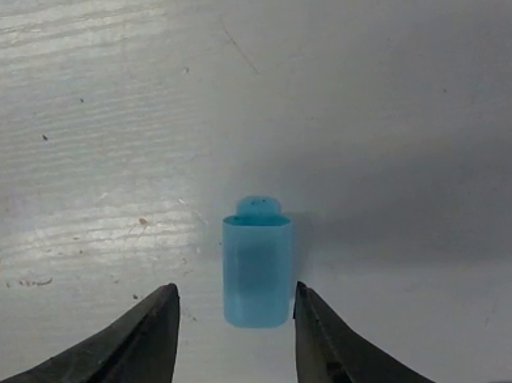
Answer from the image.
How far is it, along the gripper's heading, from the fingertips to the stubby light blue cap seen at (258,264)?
2.4 centimeters along the approach axis.
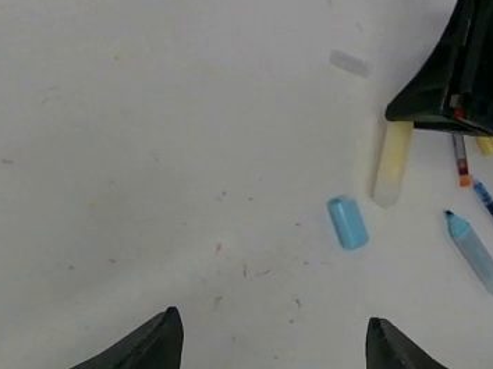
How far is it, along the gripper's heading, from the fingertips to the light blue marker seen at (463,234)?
28.0 centimeters along the approach axis.
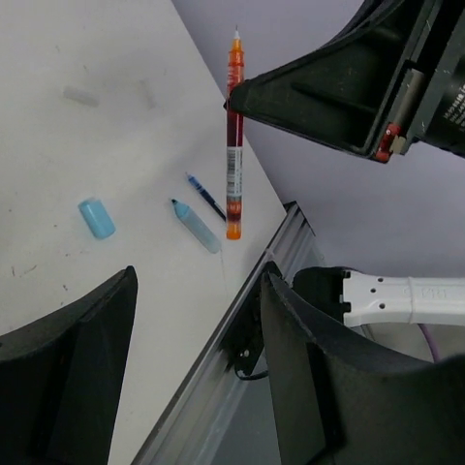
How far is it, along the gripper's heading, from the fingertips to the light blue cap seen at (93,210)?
19.5 centimeters along the approach axis.
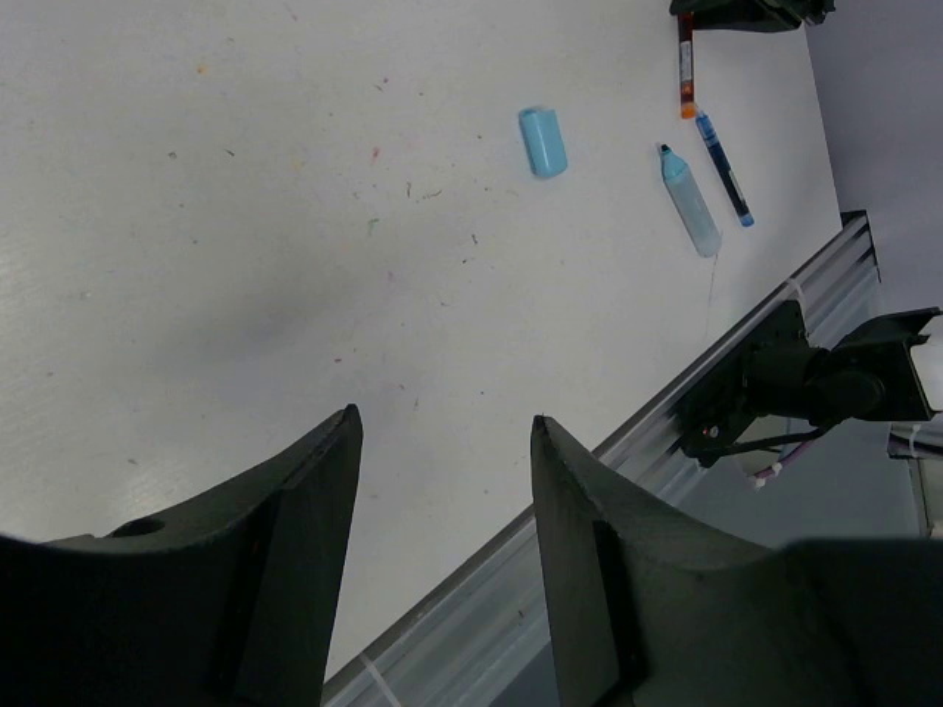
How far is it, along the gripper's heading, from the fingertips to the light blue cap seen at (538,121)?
26.9 centimeters along the approach axis.
